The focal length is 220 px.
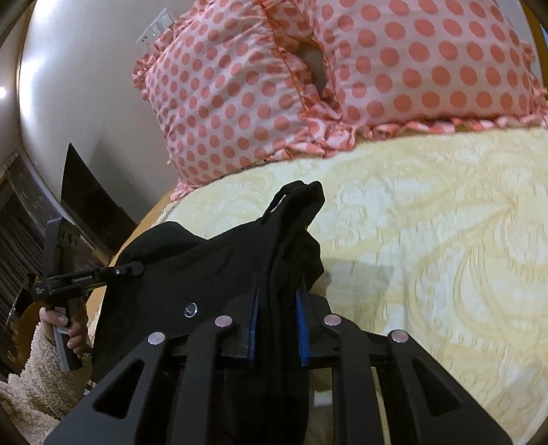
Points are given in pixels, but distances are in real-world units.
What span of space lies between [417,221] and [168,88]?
560mm

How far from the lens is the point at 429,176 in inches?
7.34

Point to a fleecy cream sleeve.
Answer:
(41, 371)

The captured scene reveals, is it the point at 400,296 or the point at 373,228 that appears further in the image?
the point at 373,228

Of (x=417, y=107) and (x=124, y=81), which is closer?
(x=417, y=107)

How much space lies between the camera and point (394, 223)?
17.3cm

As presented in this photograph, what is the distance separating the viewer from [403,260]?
14.5 centimetres

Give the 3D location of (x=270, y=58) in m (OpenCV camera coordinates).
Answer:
(-0.009, -0.295, 0.315)

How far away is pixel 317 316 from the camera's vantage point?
0.085m

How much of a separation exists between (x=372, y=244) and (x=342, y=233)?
1.31 inches

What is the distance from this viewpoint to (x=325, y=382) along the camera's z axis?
0.107 metres

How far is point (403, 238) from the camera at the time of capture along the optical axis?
0.518 feet

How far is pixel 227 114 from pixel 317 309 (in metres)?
0.406

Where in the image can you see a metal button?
(191, 309)

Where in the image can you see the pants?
(214,262)

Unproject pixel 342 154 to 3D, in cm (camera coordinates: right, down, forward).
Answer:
(9.9, -10.0, 30.1)

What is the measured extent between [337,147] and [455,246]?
228 millimetres

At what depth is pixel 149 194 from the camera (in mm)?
943

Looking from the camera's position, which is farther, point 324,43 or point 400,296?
point 324,43

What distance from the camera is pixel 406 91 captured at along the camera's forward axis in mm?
222
